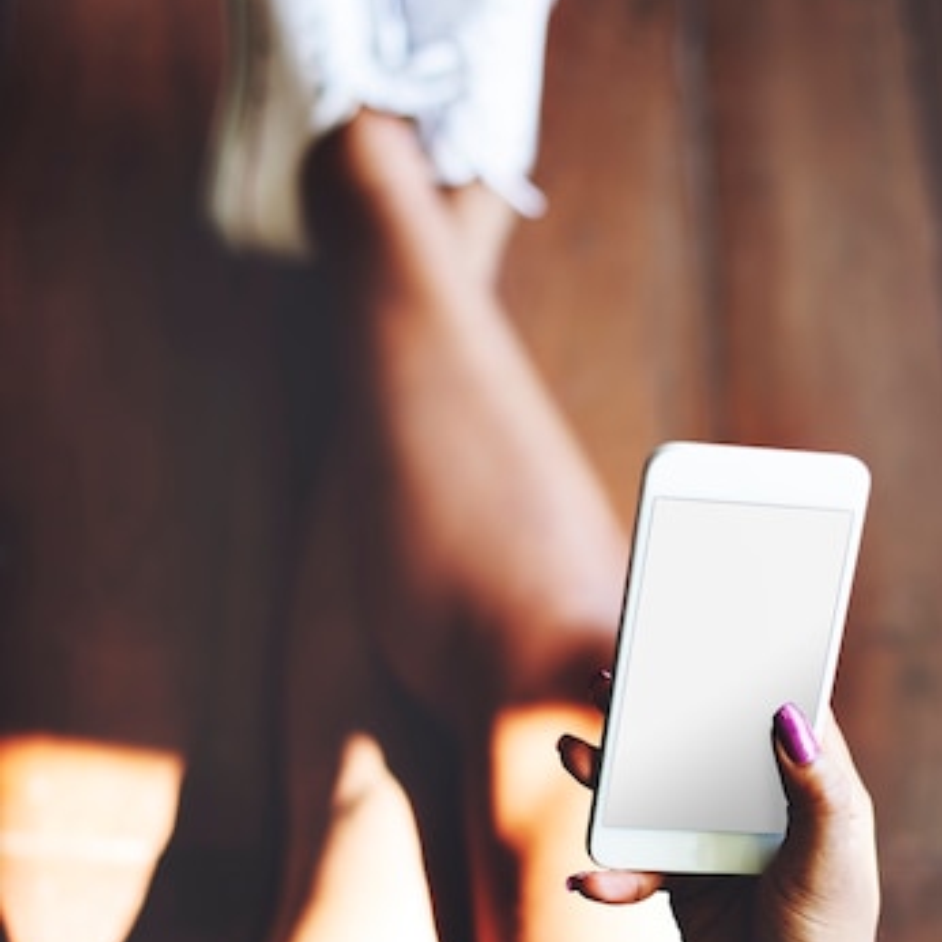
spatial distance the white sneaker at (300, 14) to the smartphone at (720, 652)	0.379 meters
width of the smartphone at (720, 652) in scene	0.071 meters
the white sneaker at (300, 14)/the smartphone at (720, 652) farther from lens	the white sneaker
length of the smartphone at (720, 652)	0.143 meters
